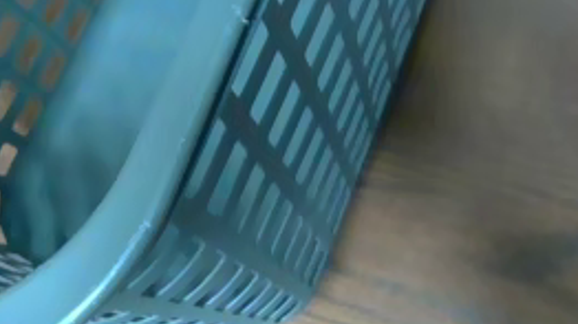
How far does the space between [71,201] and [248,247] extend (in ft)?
0.806

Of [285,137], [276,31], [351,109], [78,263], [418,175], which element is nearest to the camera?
[78,263]

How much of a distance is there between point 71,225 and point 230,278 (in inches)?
9.25

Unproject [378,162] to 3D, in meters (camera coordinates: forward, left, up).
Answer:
(0.459, -0.058, 0.000)

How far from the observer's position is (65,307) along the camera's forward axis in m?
0.167

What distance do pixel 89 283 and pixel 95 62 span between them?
1.252 feet

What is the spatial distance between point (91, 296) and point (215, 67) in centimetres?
6.4

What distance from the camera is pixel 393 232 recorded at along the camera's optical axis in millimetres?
438

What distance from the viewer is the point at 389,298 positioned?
424 mm

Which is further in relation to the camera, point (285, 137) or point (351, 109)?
point (351, 109)

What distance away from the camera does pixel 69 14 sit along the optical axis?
0.514 m

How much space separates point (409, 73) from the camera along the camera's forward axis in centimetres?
47.5

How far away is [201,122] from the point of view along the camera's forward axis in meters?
0.183

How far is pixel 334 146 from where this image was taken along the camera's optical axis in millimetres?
353

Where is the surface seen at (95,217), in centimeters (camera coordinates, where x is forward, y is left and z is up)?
(17.6, 4.6, -1.3)

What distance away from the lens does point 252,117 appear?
0.239m

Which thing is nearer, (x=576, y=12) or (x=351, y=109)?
(x=351, y=109)

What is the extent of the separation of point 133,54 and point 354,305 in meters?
0.238

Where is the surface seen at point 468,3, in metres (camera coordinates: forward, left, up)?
(0.480, -0.122, 0.108)

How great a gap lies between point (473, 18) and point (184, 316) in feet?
0.995

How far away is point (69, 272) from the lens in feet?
0.559

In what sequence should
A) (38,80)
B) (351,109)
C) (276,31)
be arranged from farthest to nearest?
(38,80), (351,109), (276,31)

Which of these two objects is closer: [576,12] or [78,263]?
[78,263]
